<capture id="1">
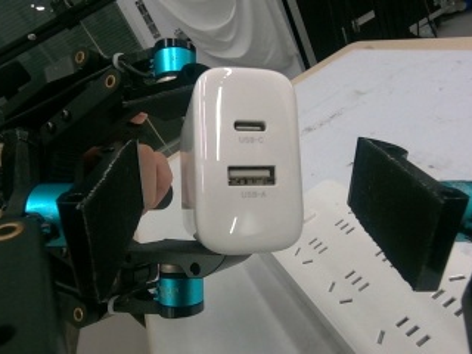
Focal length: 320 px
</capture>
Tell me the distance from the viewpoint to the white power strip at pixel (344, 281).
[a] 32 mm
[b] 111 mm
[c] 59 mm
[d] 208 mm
[d]
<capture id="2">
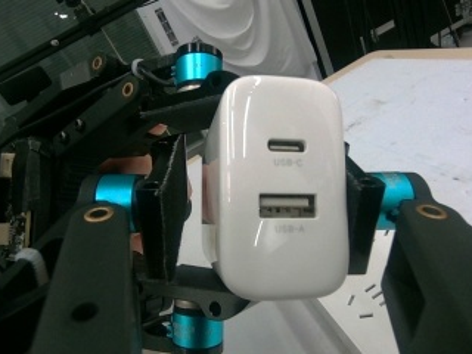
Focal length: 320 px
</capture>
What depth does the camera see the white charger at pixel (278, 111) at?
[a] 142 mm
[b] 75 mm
[b]
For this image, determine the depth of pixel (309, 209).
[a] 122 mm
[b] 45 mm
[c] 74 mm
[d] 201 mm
[c]
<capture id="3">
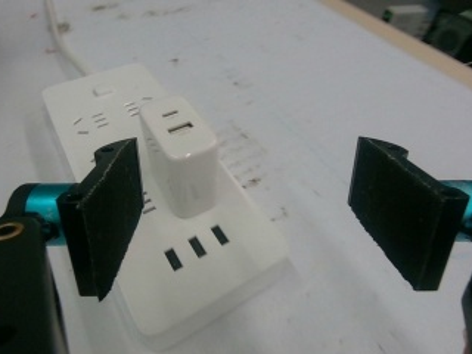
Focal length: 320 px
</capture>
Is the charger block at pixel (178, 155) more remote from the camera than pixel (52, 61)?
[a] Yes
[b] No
[b]
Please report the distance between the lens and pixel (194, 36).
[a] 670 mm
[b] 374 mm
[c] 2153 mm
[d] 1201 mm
[b]
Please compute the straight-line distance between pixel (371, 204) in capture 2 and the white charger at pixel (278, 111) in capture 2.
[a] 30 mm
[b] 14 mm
[a]
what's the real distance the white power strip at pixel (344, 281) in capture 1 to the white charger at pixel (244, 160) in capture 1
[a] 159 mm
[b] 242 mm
[a]
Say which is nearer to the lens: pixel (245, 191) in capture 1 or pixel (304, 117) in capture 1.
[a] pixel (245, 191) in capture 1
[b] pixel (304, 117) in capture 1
[a]
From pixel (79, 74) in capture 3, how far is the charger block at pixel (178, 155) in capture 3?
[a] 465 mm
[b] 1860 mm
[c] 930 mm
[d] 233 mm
[d]
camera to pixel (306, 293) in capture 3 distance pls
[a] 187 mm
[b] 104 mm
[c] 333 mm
[a]
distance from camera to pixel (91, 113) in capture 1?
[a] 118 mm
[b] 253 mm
[a]
